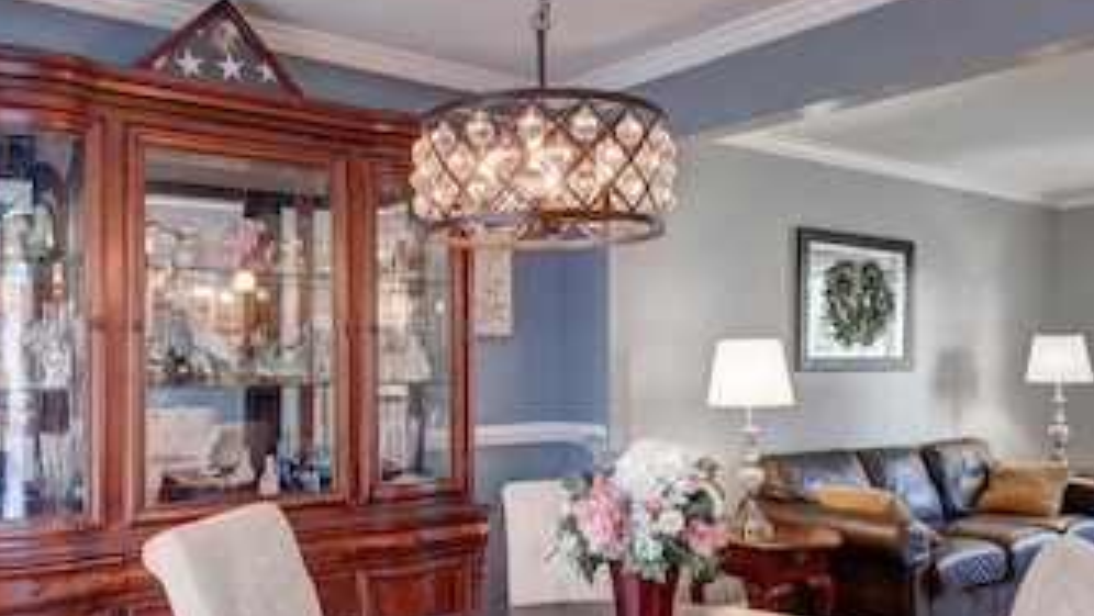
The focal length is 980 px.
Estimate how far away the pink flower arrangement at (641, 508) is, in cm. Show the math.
Edge pixels: (560, 508), (726, 508)
Actual span ≈ 28.2 cm
Span in the image = 726 - 560 = 166 px
Distance = focal length · actual span / span in the image = 980 · 28.2 / 166 = 166.5 cm
